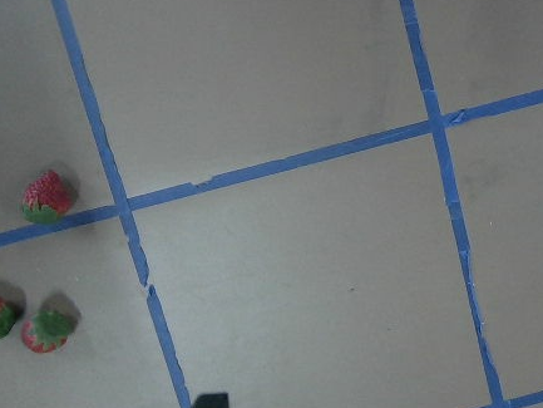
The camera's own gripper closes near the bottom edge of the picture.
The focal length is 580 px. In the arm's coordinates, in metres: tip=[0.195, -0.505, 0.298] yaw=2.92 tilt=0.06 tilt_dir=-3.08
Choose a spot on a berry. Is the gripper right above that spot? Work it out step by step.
Berry: pixel (47, 198)
Where the gripper would land: (357, 235)
Error right in the picture ≈ -0.218 m
Error up in the picture ≈ 0.039 m
Picture right, in the arm's axes = (cos(yaw), sin(yaw)) = (cos(2.92), sin(2.92)) = (-0.976, 0.220)
Picture up, in the arm's axes = (-sin(yaw), cos(yaw)) = (-0.220, -0.976)
Move = error right × picture right + error up × picture up = -0.218 × (-0.976, 0.220) + 0.039 × (-0.220, -0.976) = (0.204, -0.086) m
New position = tip + move = (0.195, -0.505) + (0.204, -0.086) = (0.399, -0.591) m
Distance to move = √(0.204² + (-0.086)²) = 0.221 m
Lined up (within 0.02 m)? 0.221 ≥ 0.02, so no
